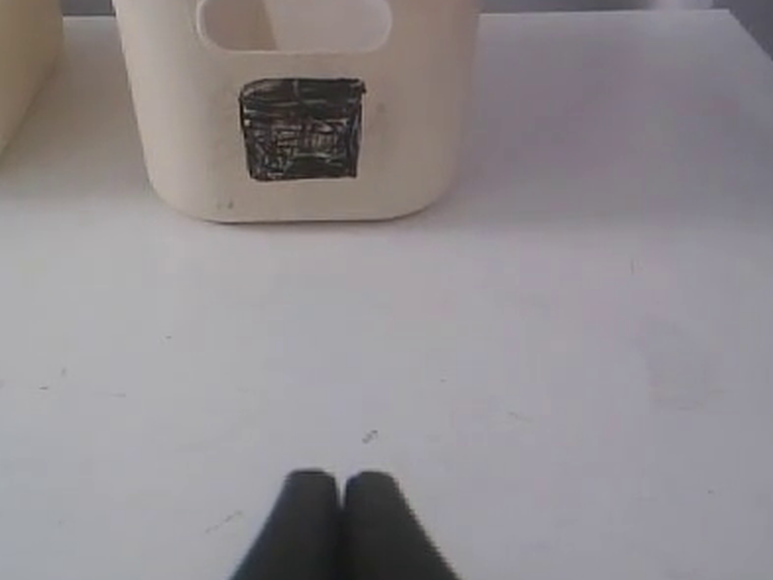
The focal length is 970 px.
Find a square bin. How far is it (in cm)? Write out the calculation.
Position in the image: (301, 67)
Edges: (120, 35), (475, 35)
Apparent size = 475 − 120 = 355 px
Real size ≈ 16.1 cm
Depth = focal length × real size / apparent size = 970 × 16.1 / 355 = 44.0 cm
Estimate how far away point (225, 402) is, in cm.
38.9
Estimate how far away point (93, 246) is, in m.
0.486
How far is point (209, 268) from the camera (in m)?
0.468
